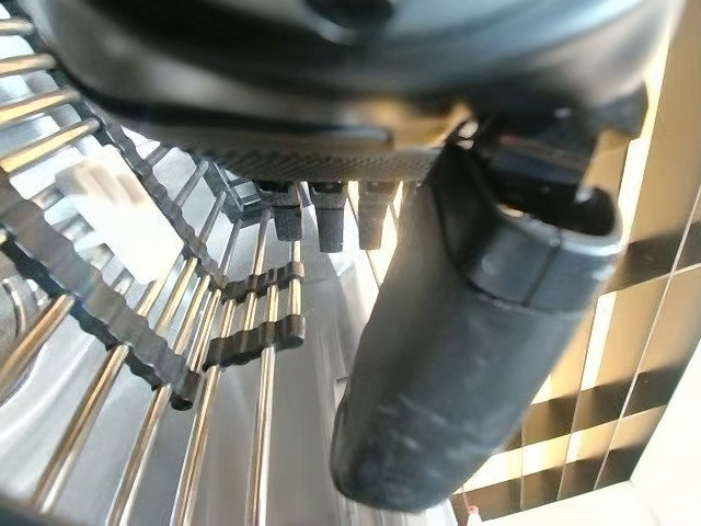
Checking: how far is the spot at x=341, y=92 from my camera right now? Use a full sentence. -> The spot at x=341, y=92 sits 4.6 centimeters from the camera.
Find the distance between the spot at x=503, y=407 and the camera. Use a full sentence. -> From where the picture was taken, the spot at x=503, y=407 is about 5.8 centimeters away.
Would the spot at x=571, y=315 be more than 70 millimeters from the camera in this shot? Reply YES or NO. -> NO
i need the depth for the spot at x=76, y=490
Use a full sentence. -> The distance from the camera to the spot at x=76, y=490 is 13.8 centimeters.
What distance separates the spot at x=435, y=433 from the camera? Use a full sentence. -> In this image, the depth of the spot at x=435, y=433 is roughly 6.4 centimeters.
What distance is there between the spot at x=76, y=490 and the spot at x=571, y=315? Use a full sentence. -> distance from the spot at x=76, y=490 to the spot at x=571, y=315 is roughly 19.5 centimeters
